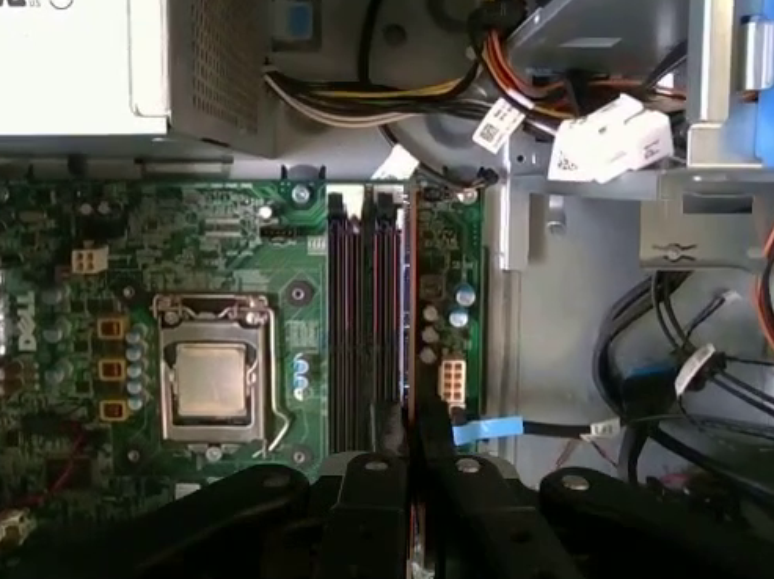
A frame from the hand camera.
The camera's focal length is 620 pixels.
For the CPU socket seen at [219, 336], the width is 5.0 cm.
